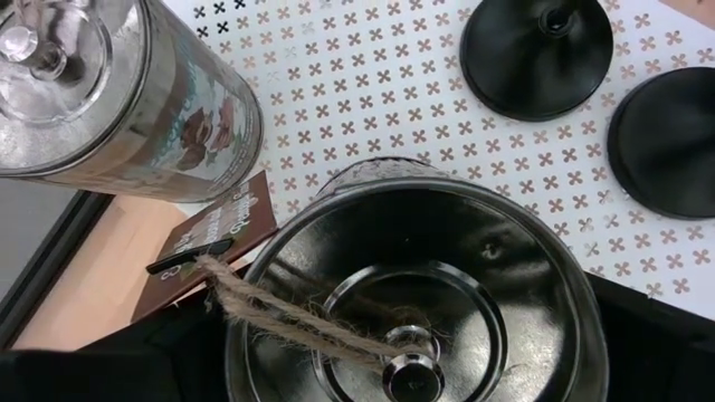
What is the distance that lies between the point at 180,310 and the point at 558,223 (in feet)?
0.532

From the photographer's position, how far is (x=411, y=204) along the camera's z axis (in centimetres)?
7.3

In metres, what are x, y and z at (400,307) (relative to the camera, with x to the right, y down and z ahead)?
(0.009, 0.022, 0.077)

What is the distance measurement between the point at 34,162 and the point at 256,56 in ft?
0.394

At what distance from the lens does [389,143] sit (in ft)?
0.593

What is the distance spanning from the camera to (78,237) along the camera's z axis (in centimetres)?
33.3

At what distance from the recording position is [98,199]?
0.330 m

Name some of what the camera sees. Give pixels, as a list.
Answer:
- brown tag (213, 239)

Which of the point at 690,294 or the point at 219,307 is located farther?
the point at 690,294

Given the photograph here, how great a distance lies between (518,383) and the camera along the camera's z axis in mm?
77

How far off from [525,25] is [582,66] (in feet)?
0.106

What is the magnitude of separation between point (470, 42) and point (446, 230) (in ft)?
0.439

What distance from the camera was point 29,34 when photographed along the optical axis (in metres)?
0.095

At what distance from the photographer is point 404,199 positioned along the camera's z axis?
7.3 centimetres

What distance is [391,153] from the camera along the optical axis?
0.180 metres

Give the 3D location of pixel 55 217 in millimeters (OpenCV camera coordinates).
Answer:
(-286, 11, 336)

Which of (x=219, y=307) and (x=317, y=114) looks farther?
(x=317, y=114)

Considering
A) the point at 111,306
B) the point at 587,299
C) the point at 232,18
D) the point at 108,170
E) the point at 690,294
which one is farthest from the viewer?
the point at 111,306
